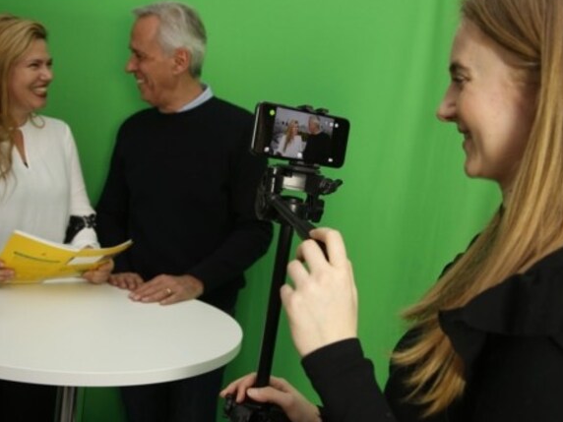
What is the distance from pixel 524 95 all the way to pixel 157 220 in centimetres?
158

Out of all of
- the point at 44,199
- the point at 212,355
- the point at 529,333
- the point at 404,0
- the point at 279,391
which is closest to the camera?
the point at 529,333

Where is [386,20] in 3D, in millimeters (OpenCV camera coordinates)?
(352, -641, 2398)

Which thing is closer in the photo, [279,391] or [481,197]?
[279,391]

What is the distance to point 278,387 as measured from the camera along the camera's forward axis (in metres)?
1.14

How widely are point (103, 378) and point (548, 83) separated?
2.85 feet

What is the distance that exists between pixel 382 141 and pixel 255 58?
0.52 meters

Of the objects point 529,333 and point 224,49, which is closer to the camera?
point 529,333

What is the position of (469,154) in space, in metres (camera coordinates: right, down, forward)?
(0.25, -0.07, 0.93)

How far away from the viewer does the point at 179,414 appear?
7.47 feet

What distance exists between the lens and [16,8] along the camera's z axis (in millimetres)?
2293

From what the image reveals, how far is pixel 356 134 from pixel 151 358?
1.33m

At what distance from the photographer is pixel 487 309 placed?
76 centimetres

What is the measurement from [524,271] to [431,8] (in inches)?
70.5

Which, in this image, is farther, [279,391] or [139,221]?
[139,221]

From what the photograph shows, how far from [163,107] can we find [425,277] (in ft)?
3.53

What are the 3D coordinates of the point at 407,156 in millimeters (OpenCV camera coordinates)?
(435, -186, 2457)

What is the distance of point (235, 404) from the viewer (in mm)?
1073

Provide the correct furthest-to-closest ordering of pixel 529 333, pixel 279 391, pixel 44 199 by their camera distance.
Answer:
pixel 44 199, pixel 279 391, pixel 529 333

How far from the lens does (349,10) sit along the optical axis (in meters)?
2.39

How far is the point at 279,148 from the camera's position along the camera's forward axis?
1.21m

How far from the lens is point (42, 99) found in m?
2.12

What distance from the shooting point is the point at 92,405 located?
256 cm
